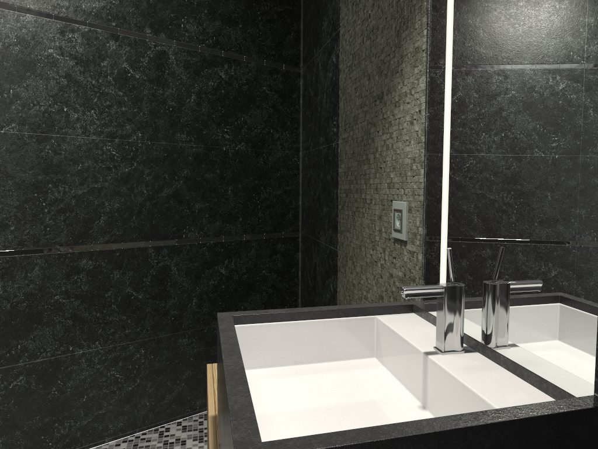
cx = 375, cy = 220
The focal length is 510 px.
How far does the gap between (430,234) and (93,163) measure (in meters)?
2.01

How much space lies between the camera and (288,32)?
3.41 meters

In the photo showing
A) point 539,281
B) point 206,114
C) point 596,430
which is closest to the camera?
point 596,430

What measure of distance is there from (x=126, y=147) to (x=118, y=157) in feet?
0.24

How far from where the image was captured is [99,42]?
8.54 ft

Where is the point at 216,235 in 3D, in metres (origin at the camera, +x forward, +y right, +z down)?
(3.13, -0.98, 0.09)

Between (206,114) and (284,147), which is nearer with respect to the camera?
(206,114)

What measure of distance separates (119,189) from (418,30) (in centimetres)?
191

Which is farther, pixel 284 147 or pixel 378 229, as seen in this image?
pixel 284 147

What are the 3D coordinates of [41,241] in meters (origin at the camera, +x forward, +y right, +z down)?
(2.47, -1.62, 0.10)

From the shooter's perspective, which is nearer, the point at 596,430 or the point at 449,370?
the point at 596,430

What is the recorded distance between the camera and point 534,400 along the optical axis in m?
0.93

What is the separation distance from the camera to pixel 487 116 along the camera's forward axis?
1149mm

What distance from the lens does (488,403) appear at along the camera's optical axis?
920mm

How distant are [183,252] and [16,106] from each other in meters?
1.09

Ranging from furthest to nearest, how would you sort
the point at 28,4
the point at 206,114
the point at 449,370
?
the point at 206,114 > the point at 28,4 > the point at 449,370

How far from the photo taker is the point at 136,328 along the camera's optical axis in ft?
9.25

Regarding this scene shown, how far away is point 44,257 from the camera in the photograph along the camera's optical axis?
2.49m

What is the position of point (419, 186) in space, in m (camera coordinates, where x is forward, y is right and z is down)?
(1.62, 0.14, -0.11)

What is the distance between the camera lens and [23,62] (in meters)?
2.38

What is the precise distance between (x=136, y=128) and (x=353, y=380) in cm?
209

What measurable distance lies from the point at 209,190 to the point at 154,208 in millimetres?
345

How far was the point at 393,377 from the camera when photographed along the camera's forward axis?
1.37 meters
